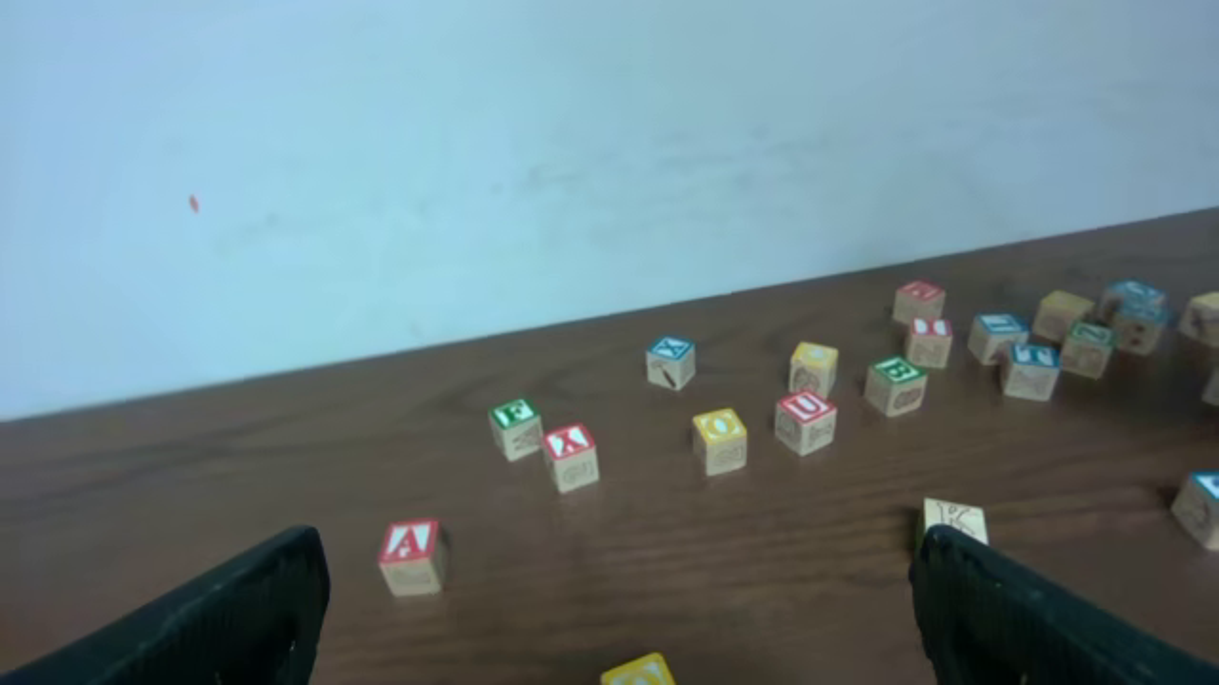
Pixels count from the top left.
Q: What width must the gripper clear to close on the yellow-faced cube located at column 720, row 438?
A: 3.3 centimetres.
